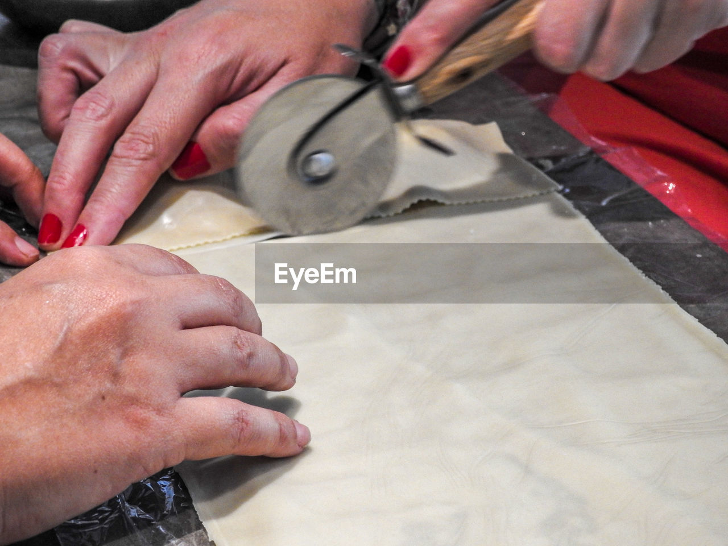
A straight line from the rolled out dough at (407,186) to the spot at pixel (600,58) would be 9 centimeters long.
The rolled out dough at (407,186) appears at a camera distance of 40 centimeters.
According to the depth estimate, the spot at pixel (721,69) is 42 centimeters from the camera.
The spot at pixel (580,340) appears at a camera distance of 33 centimeters.
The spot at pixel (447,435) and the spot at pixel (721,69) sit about 22 centimeters from each other.
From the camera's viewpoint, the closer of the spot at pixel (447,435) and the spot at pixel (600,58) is the spot at pixel (447,435).
